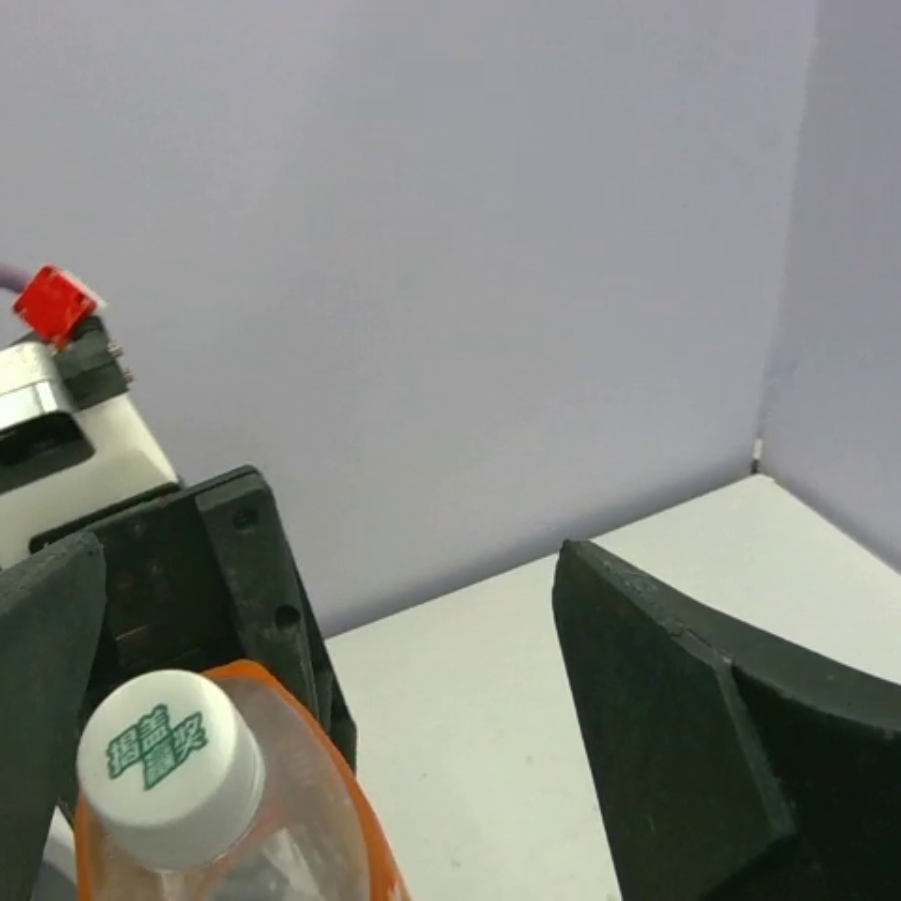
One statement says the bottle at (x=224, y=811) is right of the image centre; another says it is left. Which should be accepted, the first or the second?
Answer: the second
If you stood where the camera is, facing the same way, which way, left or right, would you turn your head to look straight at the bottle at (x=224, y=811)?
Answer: left
